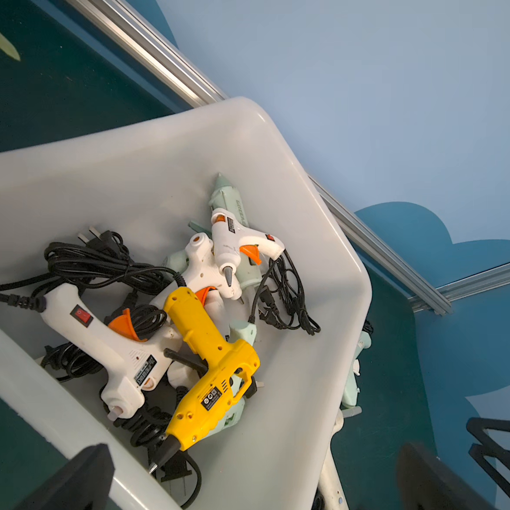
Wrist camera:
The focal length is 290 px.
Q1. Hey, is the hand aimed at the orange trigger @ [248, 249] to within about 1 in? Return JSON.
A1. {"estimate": false}

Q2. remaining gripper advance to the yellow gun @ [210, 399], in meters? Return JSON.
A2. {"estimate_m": 0.112}

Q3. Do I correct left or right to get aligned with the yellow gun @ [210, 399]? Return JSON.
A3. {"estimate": "left"}

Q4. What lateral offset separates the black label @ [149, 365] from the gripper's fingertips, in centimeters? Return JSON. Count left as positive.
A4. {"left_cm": 9.3}

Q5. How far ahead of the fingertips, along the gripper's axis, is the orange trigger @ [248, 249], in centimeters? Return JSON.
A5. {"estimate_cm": 27.4}

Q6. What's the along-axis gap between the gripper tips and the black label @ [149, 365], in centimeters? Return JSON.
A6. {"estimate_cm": 13.0}

